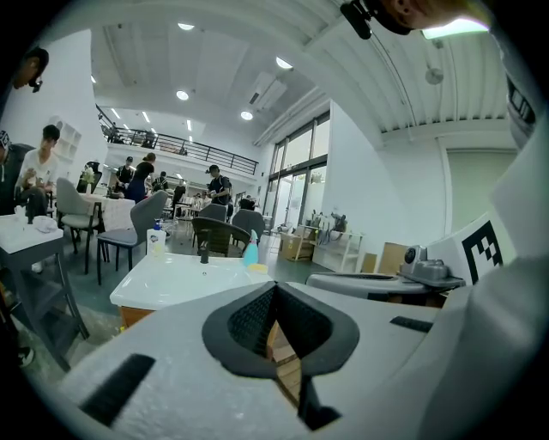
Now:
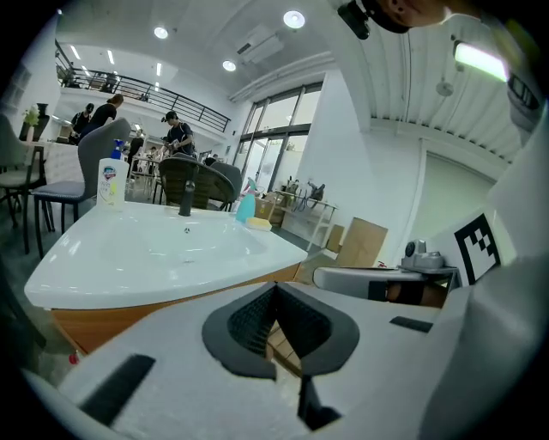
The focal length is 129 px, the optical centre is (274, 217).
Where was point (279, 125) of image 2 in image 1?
[300, 161]
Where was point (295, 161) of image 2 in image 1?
[319, 192]
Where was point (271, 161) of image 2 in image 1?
[298, 196]
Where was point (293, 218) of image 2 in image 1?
[323, 251]
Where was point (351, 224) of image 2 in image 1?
[383, 251]
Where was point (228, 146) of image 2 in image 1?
[259, 187]
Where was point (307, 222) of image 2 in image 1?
[337, 254]
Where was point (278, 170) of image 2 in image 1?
[305, 204]
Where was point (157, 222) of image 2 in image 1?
[185, 268]
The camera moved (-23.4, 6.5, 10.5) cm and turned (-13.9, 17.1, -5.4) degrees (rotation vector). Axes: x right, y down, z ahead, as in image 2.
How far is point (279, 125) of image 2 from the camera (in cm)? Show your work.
Match in image 1: (300, 161)
Lens distortion: too large to triangulate
Depth by eye ~ 367.5 cm
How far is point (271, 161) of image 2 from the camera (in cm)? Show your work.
Match in image 1: (298, 196)
Lens distortion: small
With the camera's turn undone = (298, 196) rotated by (13.9, -17.1, 5.4) degrees = (263, 163)
Shift in x = 263 - 271 = -8 px, too small to triangulate
Depth by eye ~ 378.8 cm
